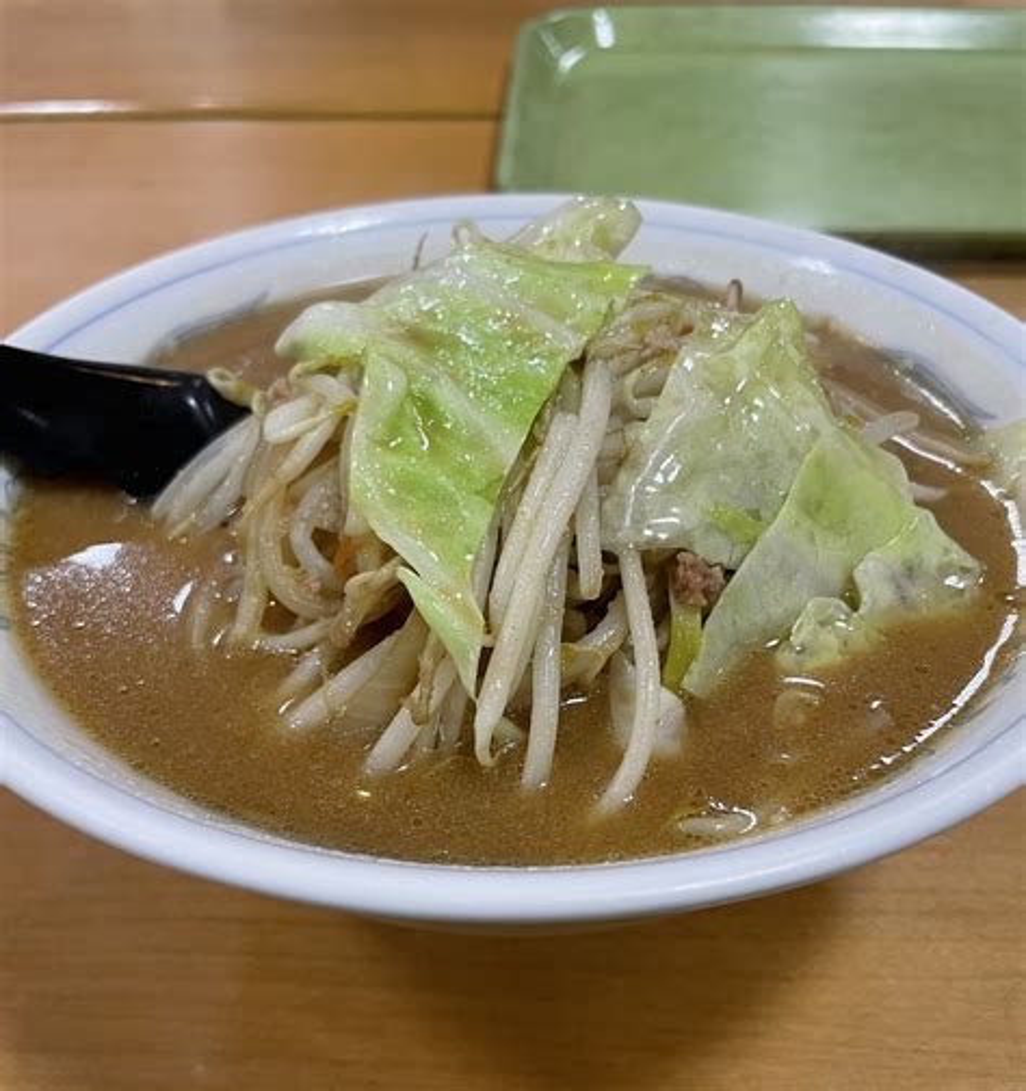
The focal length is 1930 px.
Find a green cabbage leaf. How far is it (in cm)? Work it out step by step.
Location: (462, 390)
Opposite edges: (401, 576), (570, 204)
Span in the image = √((570 − 401)² + (576 − 204)²) = 409 px
True span ≈ 7.5 cm
Depth = focal length × true span ÷ span in the image = 1930 × 7.5 ÷ 409 = 35.4 cm
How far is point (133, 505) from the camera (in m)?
0.396
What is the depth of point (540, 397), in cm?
35.0
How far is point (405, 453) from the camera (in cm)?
34.2
